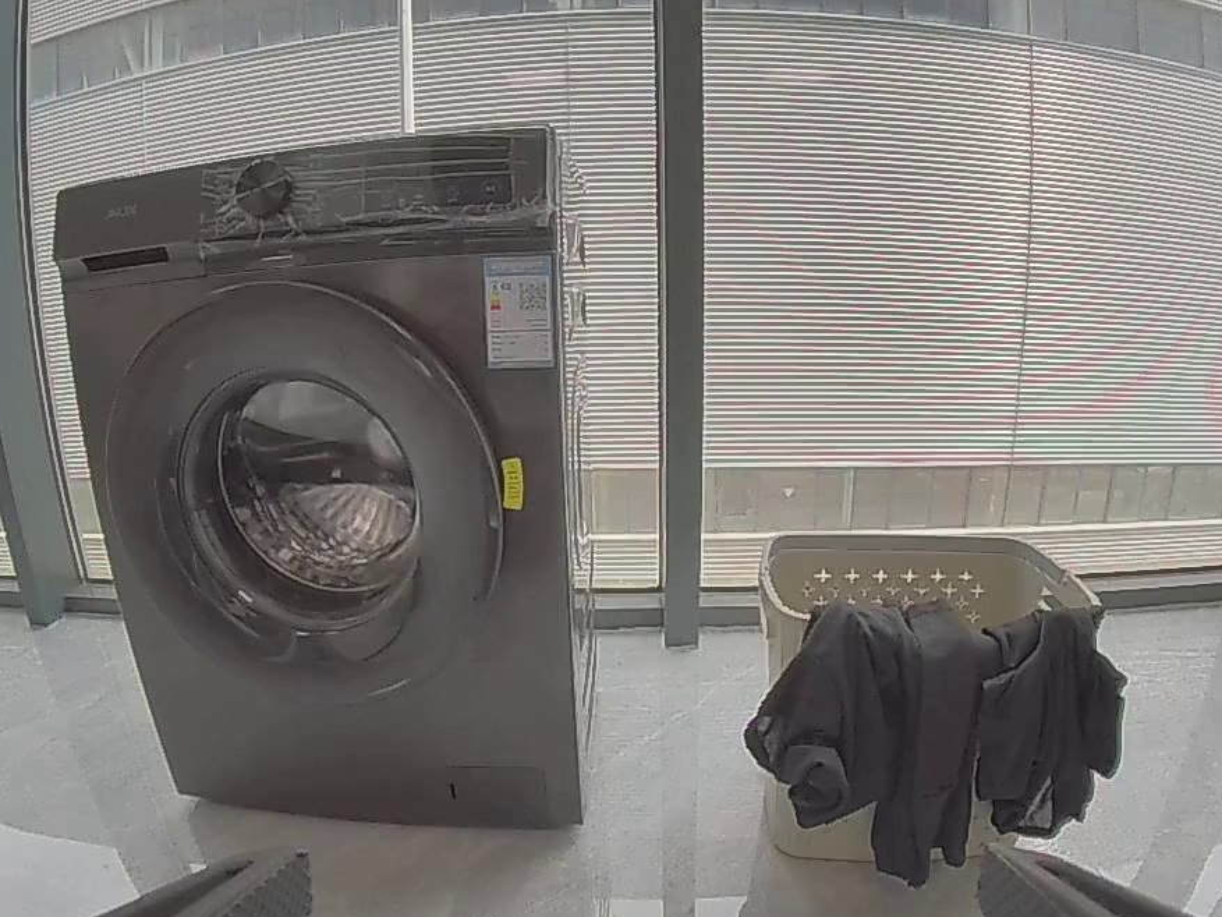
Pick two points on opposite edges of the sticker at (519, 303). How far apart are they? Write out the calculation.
Physical size ≈ 10.8 cm
Opposite edges: (518, 257), (521, 367)
Size in the image = √((521 - 518)² + (367 - 257)²) = 110 px
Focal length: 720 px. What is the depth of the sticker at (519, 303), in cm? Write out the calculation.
Distance = focal length × physical size / size in the image = 720 × 10.8 / 110 = 70.7 cm
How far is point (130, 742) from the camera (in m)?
1.033
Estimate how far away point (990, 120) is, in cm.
122.0
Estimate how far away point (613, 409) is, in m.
1.373
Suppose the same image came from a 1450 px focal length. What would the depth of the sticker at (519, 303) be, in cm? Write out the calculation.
Distance = focal length × physical size / size in the image = 1450 × 10.8 / 110 = 142.4 cm
